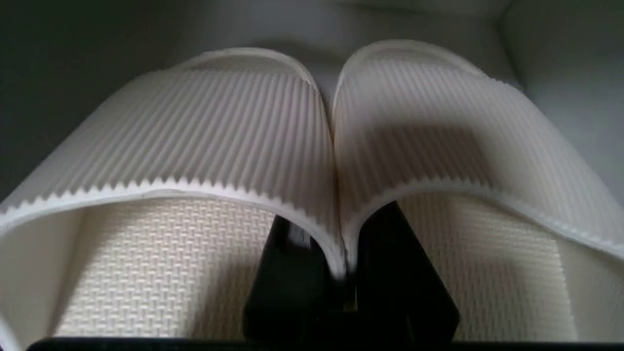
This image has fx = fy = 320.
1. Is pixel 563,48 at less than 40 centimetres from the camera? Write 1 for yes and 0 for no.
1
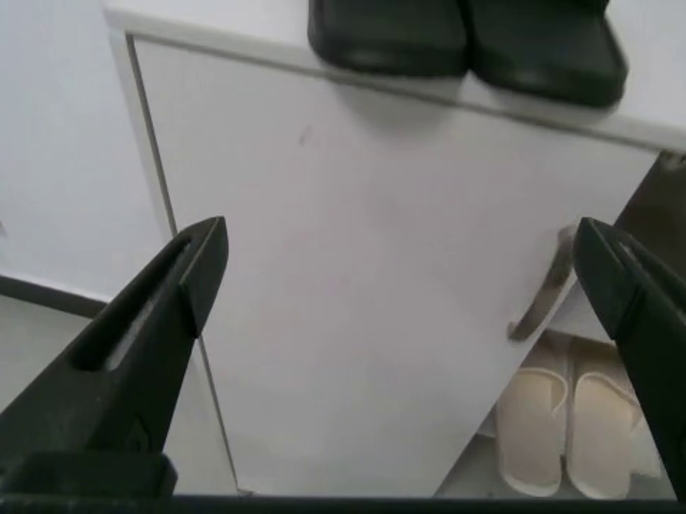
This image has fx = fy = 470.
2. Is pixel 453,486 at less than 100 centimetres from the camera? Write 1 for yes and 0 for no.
1
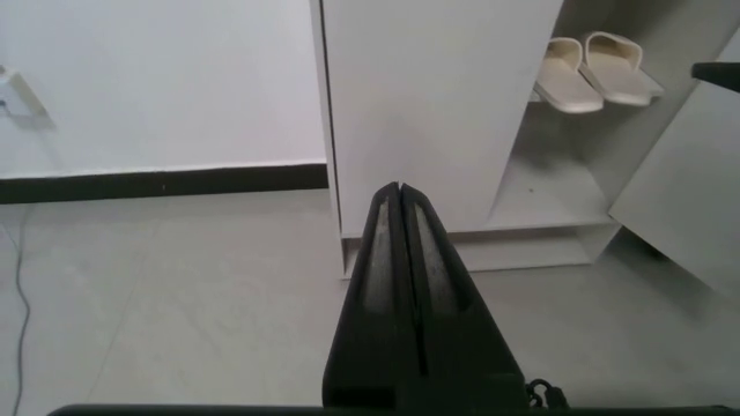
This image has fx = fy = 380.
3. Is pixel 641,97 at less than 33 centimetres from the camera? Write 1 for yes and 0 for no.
0
